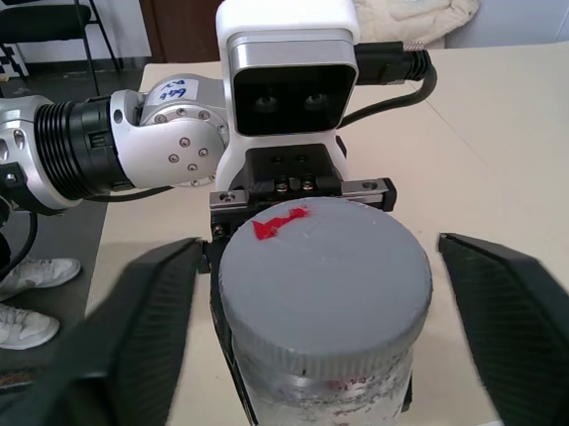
Query: Depth estimate for the lid at 322,275, please.
Result: 0.083m
Query: Estimate how far from the lens pixel 471,256 is.
Result: 0.087m
Query: does pixel 107,221 sit further than 0.16m away from the lens
Result: yes
Query: Can you tell how far pixel 349,241 is from the camera?
Result: 0.091m
Query: So how far is pixel 349,241 from the lid at 322,275?
Result: 0.013m
Query: Can you tell how far pixel 72,406 is from the camera?
Result: 0.056m
